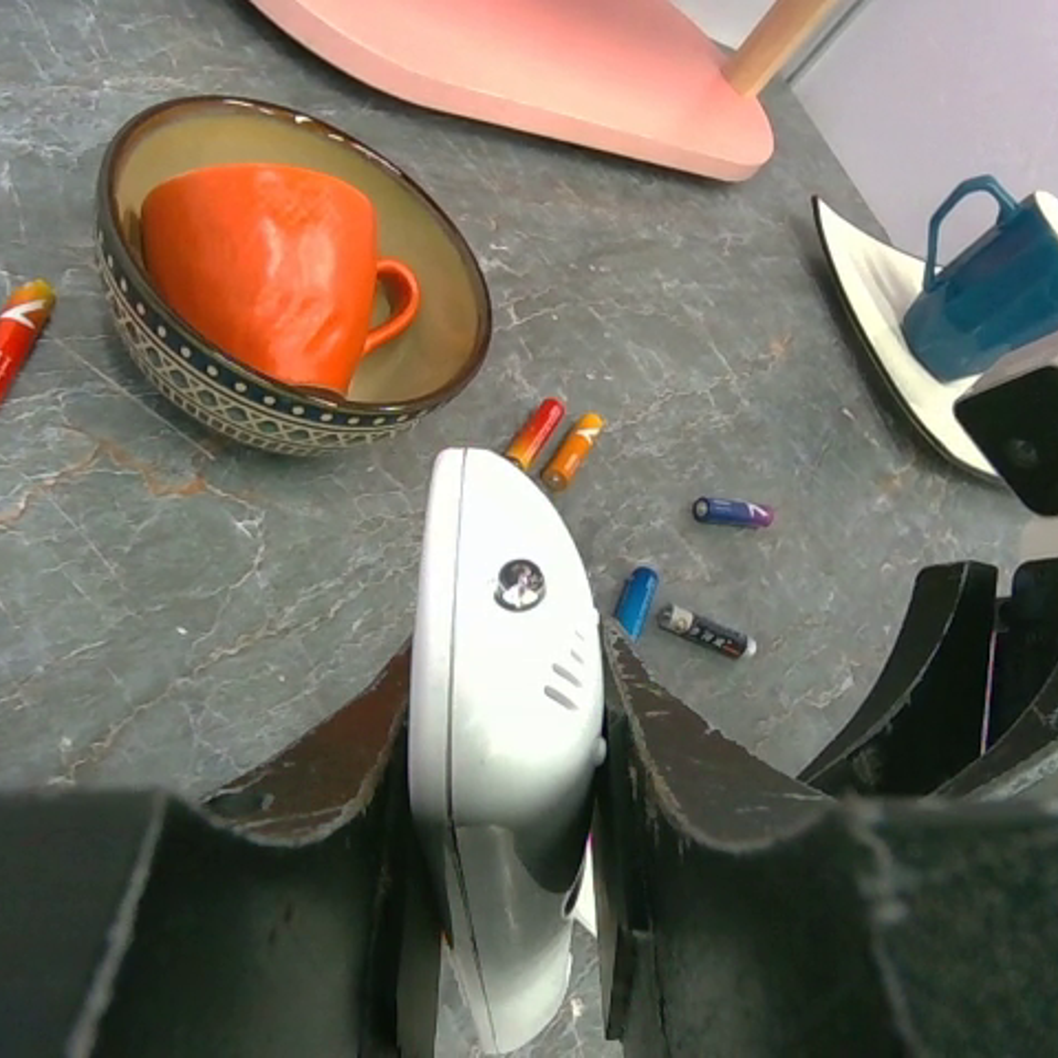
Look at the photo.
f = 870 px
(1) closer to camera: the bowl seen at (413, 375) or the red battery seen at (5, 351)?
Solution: red battery
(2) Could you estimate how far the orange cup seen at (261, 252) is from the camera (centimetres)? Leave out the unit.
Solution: 22.2
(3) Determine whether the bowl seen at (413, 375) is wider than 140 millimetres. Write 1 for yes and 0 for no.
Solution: 0
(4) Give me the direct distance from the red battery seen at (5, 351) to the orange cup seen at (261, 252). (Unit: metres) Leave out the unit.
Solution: 0.075
